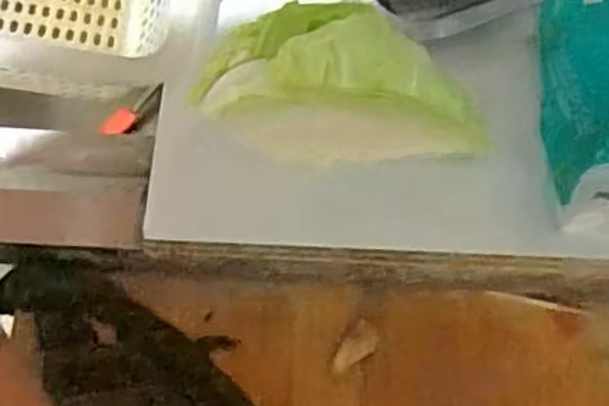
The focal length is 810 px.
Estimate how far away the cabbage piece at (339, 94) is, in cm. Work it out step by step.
Edge pixels: (193, 98), (470, 100)
True span ≈ 13.1 cm
Span in the image = √((470 - 193)² + (100 - 98)²) = 277 px
Depth = focal length · true span / span in the image = 810 · 13.1 / 277 = 38.3 cm
